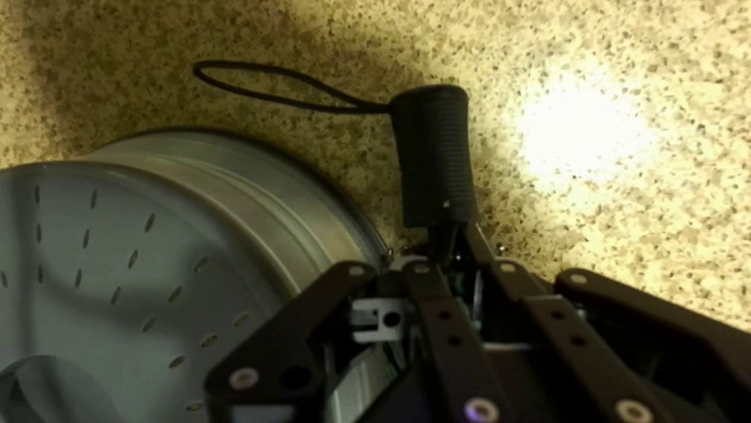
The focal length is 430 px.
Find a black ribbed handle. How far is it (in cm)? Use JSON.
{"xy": [429, 107], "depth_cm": 17.2}
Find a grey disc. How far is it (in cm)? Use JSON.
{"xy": [165, 244], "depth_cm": 14.8}
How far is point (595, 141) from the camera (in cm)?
20.2
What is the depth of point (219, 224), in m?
0.151
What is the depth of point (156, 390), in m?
0.149
